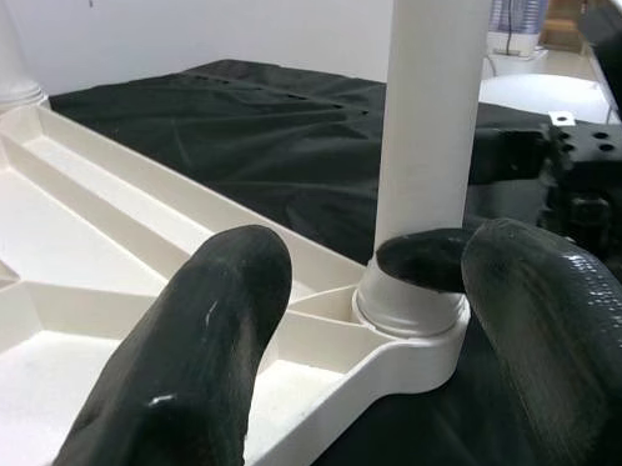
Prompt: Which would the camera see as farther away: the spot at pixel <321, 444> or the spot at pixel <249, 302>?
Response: The spot at pixel <321, 444>.

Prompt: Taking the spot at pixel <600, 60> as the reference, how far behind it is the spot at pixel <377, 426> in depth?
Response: 5.4 centimetres.

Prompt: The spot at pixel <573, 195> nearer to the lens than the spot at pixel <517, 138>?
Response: Yep.

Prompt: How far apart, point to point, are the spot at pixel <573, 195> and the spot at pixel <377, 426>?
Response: 13.2 centimetres.

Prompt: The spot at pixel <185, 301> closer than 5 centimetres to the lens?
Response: Nope.

